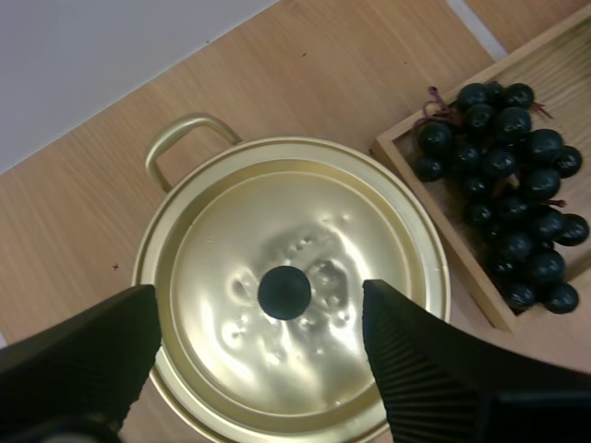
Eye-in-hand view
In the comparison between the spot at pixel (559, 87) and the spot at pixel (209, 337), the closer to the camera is the spot at pixel (209, 337).
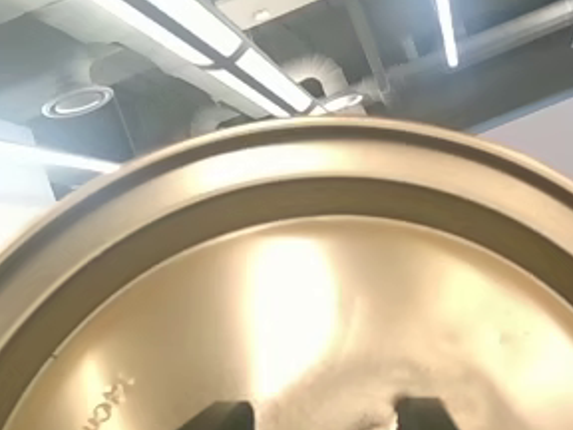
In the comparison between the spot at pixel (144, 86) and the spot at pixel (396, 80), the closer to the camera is the spot at pixel (144, 86).
